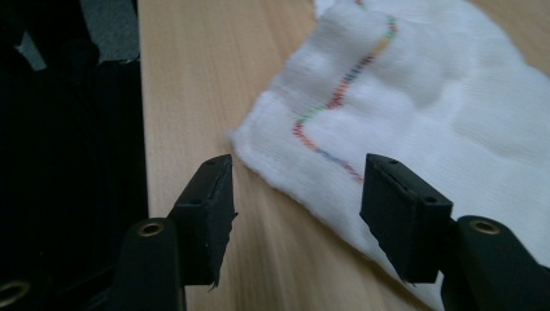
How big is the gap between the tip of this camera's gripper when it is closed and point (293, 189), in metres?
0.029

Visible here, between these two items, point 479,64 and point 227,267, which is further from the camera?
point 479,64

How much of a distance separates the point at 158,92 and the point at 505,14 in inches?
10.43

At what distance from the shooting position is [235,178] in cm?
14.4

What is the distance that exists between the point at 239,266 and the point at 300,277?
2.7 cm

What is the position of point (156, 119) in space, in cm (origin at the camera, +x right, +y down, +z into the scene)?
(-6.5, -1.9, 15.4)

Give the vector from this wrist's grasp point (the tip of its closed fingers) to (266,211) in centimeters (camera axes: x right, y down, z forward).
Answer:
(-1.3, 2.0, 2.1)

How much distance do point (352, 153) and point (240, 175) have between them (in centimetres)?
6.0

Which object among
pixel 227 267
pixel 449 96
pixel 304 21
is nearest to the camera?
pixel 227 267

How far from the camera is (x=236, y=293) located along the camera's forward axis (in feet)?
0.390

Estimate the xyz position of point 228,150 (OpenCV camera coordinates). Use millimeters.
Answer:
(-24, -2, 149)

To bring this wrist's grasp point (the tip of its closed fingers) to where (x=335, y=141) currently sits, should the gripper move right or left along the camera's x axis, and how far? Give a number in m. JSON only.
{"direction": "right", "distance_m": 0.024}

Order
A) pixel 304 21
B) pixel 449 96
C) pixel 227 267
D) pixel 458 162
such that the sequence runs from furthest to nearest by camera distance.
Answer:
pixel 304 21, pixel 449 96, pixel 458 162, pixel 227 267

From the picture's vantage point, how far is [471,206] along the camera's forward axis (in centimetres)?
13.8

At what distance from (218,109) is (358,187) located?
8.7 centimetres

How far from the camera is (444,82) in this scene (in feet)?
0.585

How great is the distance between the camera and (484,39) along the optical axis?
201 mm

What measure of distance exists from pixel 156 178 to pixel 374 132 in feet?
0.389

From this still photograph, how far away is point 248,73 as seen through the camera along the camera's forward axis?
0.174 meters

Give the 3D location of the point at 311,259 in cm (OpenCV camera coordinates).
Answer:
(1.7, 4.7, 12.6)

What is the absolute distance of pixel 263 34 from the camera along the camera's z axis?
0.192m

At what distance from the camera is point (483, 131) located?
16.1 centimetres

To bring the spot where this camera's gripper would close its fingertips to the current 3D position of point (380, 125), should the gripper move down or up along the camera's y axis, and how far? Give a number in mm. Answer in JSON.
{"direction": "up", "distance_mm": 24}

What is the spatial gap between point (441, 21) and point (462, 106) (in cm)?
8.2

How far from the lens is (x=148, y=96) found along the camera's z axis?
0.161 m

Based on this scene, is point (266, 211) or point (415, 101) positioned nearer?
point (266, 211)
